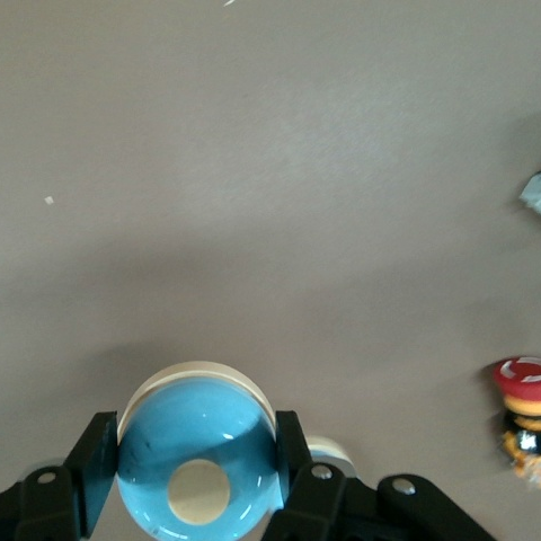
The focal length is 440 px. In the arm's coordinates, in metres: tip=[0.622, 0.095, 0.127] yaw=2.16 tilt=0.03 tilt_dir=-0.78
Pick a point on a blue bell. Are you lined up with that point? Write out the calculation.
Blue bell: pixel (195, 453)
Where the gripper would land: (194, 431)
Gap right in the image ≈ 0.003 m
Gap up in the image ≈ 0.008 m (measured parallel to the ground, though from here the point appears below the landing spot)
Image right, in the arm's axes = (cos(yaw), sin(yaw)) = (cos(2.16), sin(2.16)) = (-0.556, 0.831)
Image up, in the arm's axes = (-sin(yaw), cos(yaw)) = (-0.831, -0.556)
Move = gap right × image right + gap up × image up = 0.003 × (-0.556, 0.831) + 0.008 × (-0.831, -0.556) = (-0.008, -0.002) m
Goal = tip + move = (0.622, 0.095) + (-0.008, -0.002) = (0.614, 0.093) m
Length of the move = √((-0.008)² + (-0.002)²) = 0.008 m
Lined up (within 0.02 m)? 0.008 < 0.02, so yes
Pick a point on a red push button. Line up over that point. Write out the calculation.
Red push button: pixel (534, 418)
Where the gripper would land: (194, 431)
Gap right in the image ≈ 0.203 m
Gap up in the image ≈ -0.047 m (measured parallel to the ground, though from here the point appears above the landing spot)
Image right, in the arm's axes = (cos(yaw), sin(yaw)) = (cos(2.16), sin(2.16)) = (-0.556, 0.831)
Image up, in the arm's axes = (-sin(yaw), cos(yaw)) = (-0.831, -0.556)
Move = gap right × image right + gap up × image up = 0.203 × (-0.556, 0.831) + (-0.047) × (-0.831, -0.556) = (-0.074, 0.195) m
Goal = tip + move = (0.622, 0.095) + (-0.074, 0.195) = (0.548, 0.290) m
Length of the move = √((-0.074)² + 0.195²) = 0.209 m
Already lined up (within 0.02 m)? 0.209 ≥ 0.02, so no
